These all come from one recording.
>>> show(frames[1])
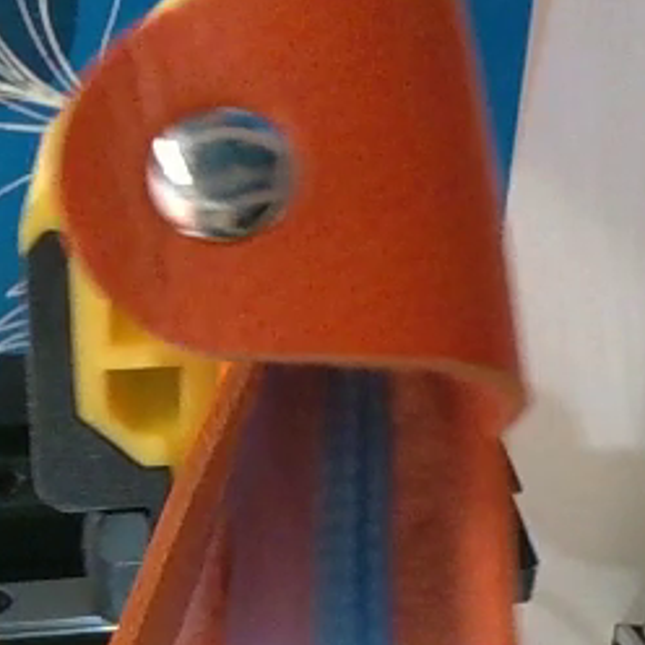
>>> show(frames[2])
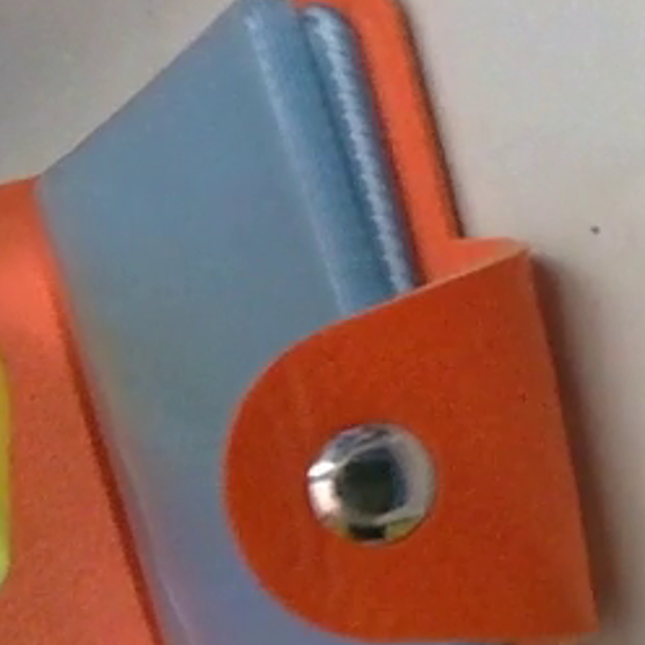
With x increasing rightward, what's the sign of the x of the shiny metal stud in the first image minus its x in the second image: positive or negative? negative
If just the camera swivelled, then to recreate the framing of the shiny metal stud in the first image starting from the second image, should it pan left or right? right
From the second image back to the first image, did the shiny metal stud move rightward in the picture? no
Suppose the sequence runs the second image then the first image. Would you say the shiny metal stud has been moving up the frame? yes
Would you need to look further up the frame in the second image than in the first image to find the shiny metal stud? no
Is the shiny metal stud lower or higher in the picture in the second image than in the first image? lower
